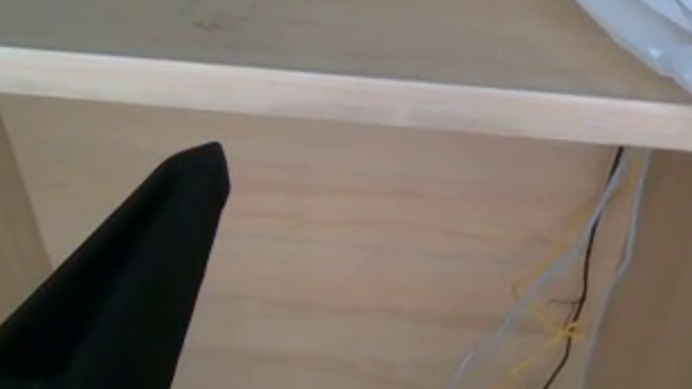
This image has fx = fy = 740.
What's the z-distance of point [385, 14] from the camera (cm)? Just the number.
=> 28.4
How much more distant from the viewpoint is point [502, 349] than point [661, 106] (cm)? Just the number.
=> 72.0
Is the separation between point [277, 255] and the camera under 50 centimeters?
=> Nope.
depth from camera for point [180, 14]
[cm] Just the number.
=> 28.4
